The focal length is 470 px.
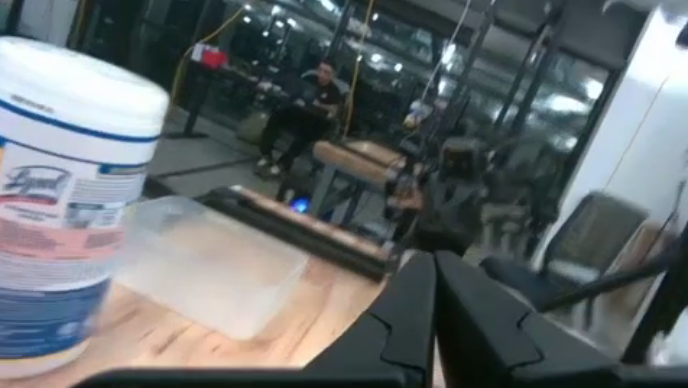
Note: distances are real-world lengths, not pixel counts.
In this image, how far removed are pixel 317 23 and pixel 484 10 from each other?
1523 millimetres

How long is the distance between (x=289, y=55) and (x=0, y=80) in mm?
4345

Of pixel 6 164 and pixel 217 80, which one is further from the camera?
pixel 217 80

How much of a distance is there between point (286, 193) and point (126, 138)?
2.574 metres

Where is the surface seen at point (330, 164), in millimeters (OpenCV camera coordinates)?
(-56, -134, 2134)

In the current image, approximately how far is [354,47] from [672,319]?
3.942m

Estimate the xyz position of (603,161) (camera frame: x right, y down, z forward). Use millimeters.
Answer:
(2194, -273, 3732)

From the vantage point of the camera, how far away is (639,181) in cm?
369.2

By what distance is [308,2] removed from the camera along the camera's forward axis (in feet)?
14.233

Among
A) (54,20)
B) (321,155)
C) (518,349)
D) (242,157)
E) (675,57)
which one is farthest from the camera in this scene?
(242,157)

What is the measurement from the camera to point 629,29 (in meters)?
3.568

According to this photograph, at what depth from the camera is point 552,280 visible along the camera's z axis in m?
2.403

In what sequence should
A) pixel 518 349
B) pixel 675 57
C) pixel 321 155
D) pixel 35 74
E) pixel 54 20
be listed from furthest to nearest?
pixel 54 20 > pixel 675 57 > pixel 321 155 > pixel 35 74 > pixel 518 349

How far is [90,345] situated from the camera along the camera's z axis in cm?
39.9

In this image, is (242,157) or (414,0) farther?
(242,157)

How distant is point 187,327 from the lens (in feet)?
1.534

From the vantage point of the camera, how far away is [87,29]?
14.939 feet

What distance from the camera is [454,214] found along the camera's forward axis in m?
0.547

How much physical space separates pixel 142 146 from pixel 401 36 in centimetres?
409.7

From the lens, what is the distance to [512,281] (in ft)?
7.557

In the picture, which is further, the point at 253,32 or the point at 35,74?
the point at 253,32

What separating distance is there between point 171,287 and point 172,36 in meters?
4.682

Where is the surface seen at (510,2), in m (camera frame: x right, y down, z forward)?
(1.394, -1.600, 3.740)
